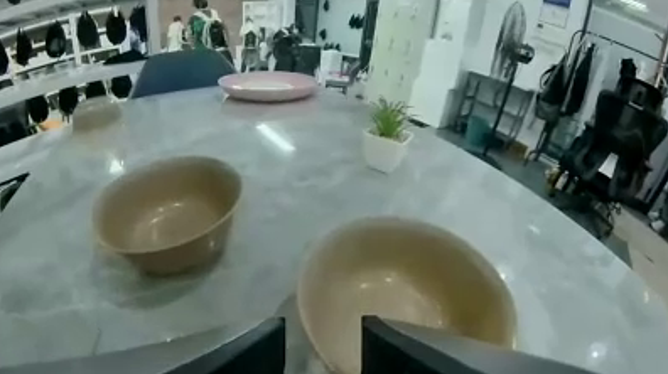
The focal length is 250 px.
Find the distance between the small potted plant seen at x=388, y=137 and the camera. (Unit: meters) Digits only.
0.295

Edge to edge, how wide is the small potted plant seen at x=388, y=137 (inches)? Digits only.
2.1

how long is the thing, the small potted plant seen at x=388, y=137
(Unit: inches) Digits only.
3.3

